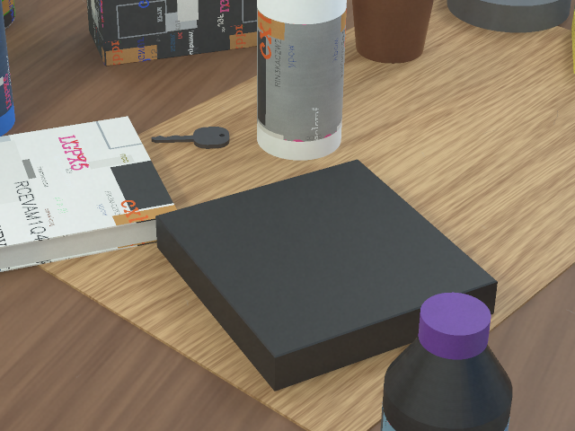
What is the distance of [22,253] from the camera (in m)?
0.80

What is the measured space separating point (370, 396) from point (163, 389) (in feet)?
0.37

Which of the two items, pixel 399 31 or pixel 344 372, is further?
pixel 399 31

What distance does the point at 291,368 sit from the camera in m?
0.71

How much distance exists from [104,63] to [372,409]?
1.446ft

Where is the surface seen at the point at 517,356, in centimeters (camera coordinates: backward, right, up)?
(-74.6, 13.0, -8.0)

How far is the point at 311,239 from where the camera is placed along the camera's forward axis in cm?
79.4

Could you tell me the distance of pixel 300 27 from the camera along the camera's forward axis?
2.830 ft

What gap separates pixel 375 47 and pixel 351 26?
7.2 cm

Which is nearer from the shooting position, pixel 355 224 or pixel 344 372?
pixel 344 372

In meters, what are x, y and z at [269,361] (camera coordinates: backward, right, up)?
(-0.709, -0.009, -0.078)

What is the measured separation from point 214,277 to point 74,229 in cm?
10.6

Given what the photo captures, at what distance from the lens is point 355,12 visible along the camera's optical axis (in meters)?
1.04

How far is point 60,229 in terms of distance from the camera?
0.81m

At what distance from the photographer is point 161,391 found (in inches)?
28.24

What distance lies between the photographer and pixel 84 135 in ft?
2.98

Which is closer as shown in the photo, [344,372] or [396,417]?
[396,417]

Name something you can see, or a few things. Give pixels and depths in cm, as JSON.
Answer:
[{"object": "key", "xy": [200, 137], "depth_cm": 93.6}, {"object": "box", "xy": [316, 269], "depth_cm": 76.8}]
